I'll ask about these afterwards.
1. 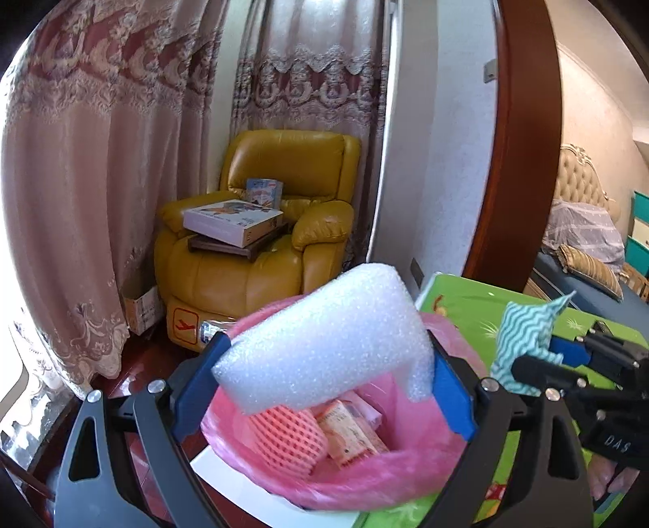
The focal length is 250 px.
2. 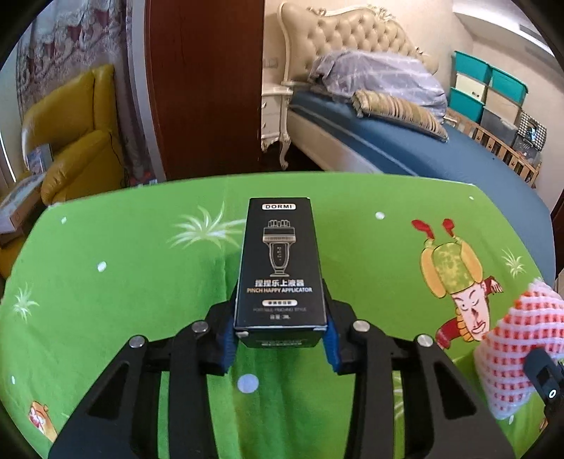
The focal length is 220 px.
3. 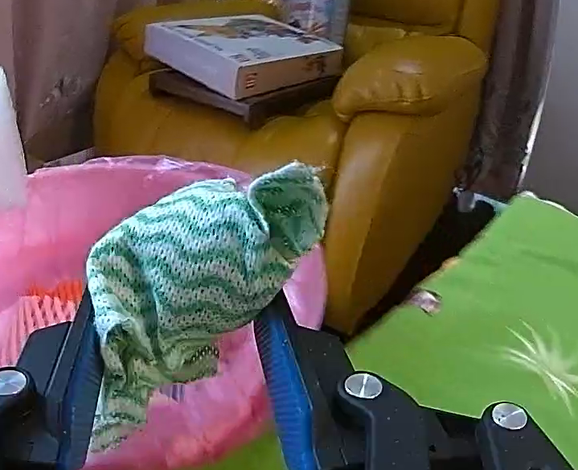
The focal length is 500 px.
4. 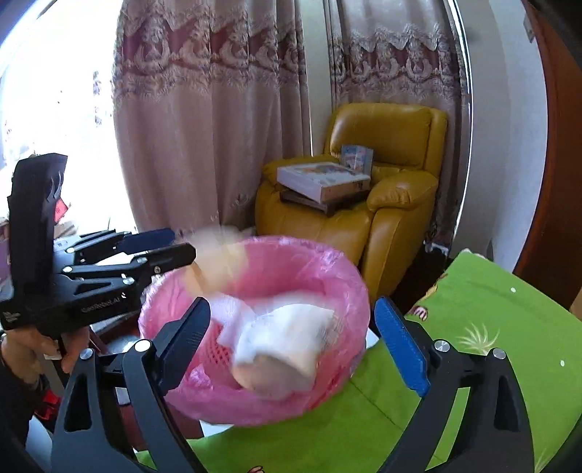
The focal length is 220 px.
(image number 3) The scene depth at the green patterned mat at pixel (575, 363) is ten inches.
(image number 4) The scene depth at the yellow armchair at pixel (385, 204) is thirty-two inches.
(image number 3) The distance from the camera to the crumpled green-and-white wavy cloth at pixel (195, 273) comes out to four inches.
